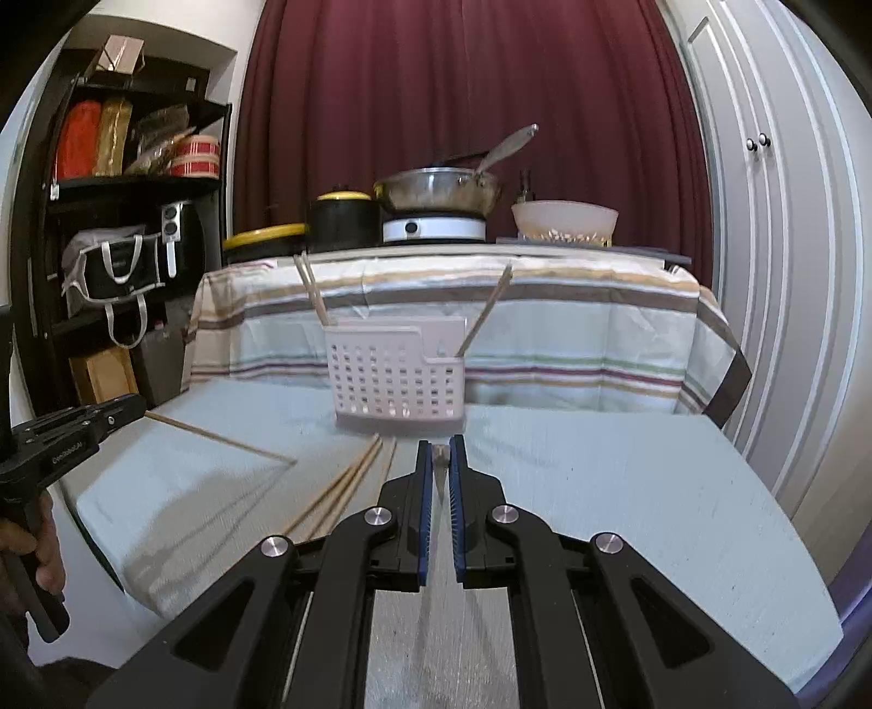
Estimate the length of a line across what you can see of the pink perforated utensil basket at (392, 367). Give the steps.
Real span ~ 18.0 cm
Edge pixels: (328, 368), (464, 368)
Span in pixels = 464 - 328 = 136 px
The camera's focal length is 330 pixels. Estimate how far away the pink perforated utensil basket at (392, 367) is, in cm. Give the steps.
Depth = focal length * real span / span in pixels = 330 * 18.0 / 136 = 43.7 cm
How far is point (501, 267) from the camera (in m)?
0.55
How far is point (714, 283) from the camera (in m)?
0.77
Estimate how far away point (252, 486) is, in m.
0.32
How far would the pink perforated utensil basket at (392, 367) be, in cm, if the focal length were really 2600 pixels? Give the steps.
Depth = focal length * real span / span in pixels = 2600 * 18.0 / 136 = 344.1 cm
